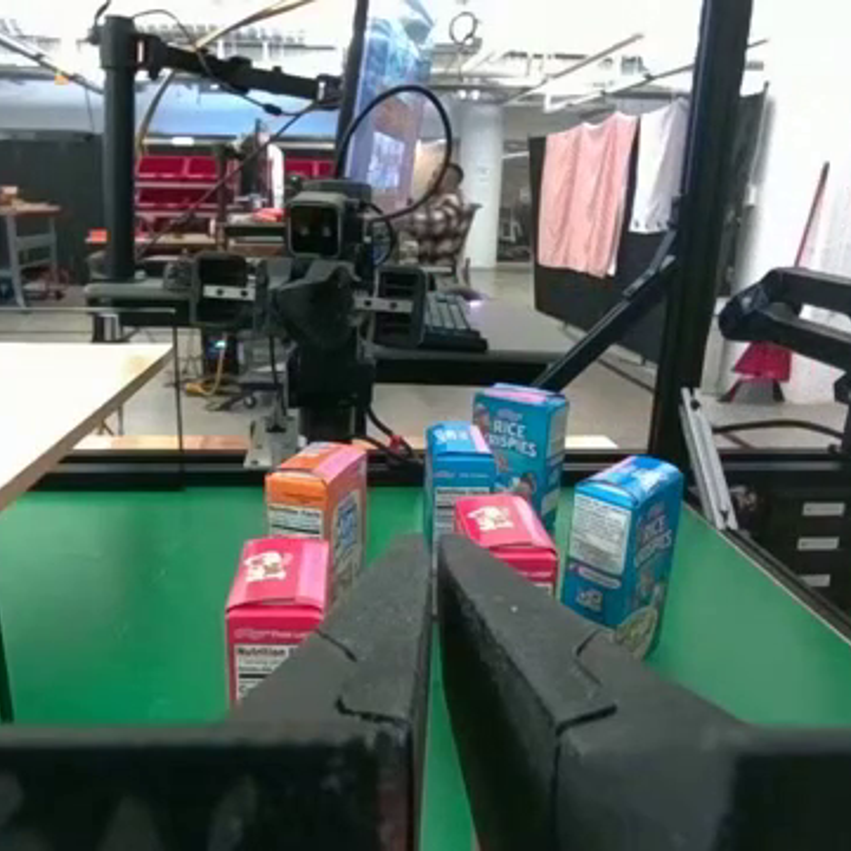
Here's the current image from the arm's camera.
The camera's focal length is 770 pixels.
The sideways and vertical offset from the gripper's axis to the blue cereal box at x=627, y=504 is 14 cm right and 13 cm down.
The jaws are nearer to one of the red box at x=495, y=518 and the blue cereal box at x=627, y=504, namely the red box.
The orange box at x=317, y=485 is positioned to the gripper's left.
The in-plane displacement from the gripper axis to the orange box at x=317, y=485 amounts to 3 cm left and 10 cm down.
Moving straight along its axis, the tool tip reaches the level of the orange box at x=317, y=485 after 25 cm.
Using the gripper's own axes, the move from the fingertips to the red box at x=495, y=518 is 6 cm right, 12 cm down and 26 cm forward.
